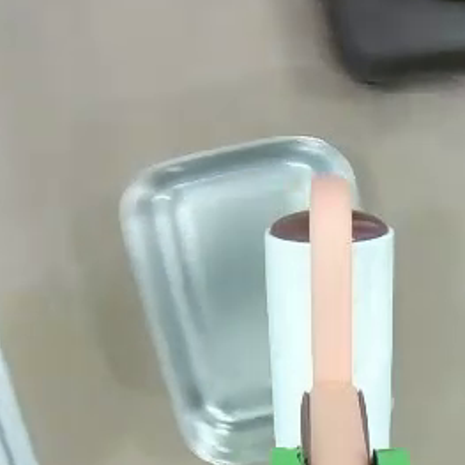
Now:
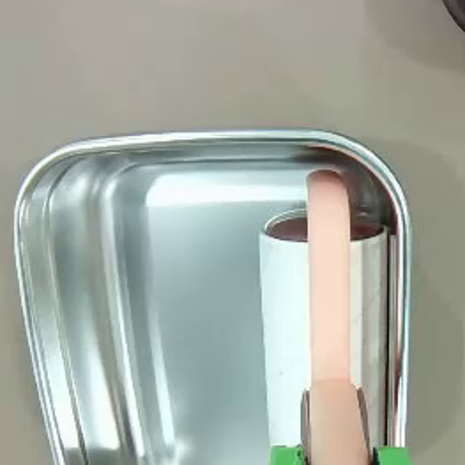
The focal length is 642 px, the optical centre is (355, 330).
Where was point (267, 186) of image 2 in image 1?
[253, 183]
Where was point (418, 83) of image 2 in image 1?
[326, 110]
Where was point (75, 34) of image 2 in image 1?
[118, 113]
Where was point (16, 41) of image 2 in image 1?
[78, 121]
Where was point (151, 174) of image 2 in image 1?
[182, 188]
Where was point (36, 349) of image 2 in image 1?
[145, 287]
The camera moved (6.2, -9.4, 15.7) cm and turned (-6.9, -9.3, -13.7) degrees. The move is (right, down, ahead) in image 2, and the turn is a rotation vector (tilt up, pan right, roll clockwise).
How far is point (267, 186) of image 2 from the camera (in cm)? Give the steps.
Same point in image 1: (253, 183)
Lens distortion: small
Without the rotation = (253, 183) rotated by (6.9, 9.3, 13.7) degrees = (403, 93)
Disparity in x = 403 - 267 = 136 px
Pixels from centre = 403 - 355 = 48 px
Depth = (focal length * move right - pixels from centre * move ahead) / disparity = (642 * 6.2 - 48 * 15.7) / 136 = (3980.4 - 753.6) / 136 = 3226.8 / 136 = 23.7 cm
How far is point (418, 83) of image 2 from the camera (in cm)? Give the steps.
Same point in image 1: (326, 110)
Lens distortion: too large to triangulate
Depth: about 22.3 cm
